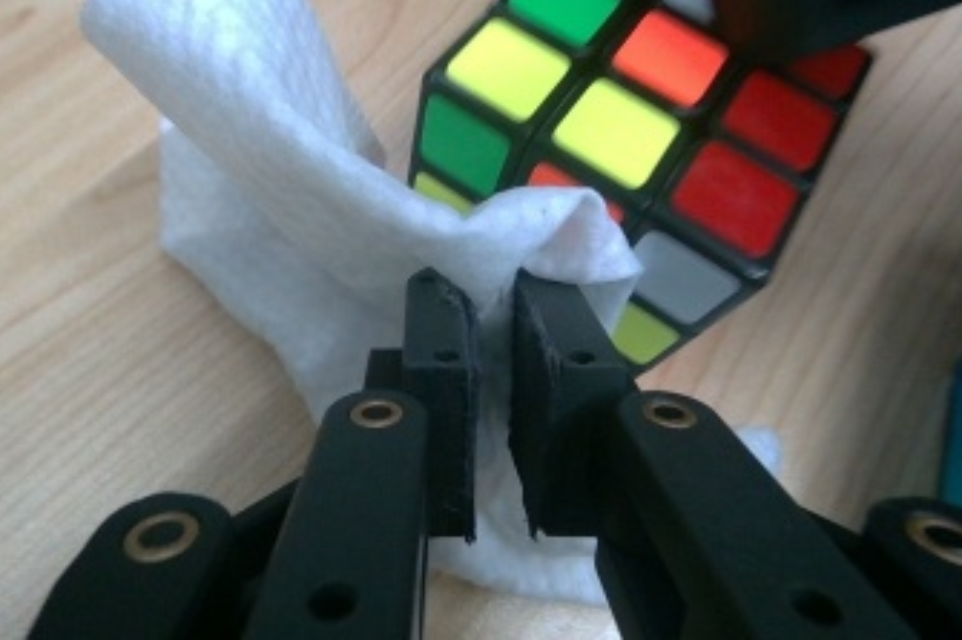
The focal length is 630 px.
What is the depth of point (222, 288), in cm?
12.7
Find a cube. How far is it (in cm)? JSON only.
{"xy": [621, 121], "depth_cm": 8.9}
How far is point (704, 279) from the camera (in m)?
0.087
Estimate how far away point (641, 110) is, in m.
0.091
